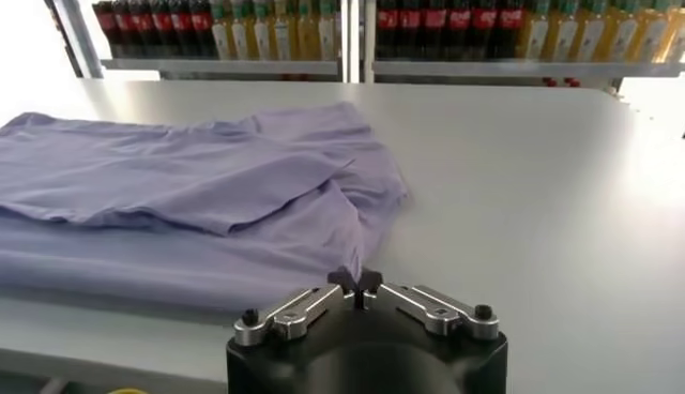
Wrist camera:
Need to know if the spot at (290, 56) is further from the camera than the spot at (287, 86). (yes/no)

Yes.

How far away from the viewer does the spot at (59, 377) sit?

Close to 0.224 m.

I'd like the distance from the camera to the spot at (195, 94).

0.637 m from the camera.

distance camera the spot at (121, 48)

The camera is 1.257 m from the spot at (121, 48).

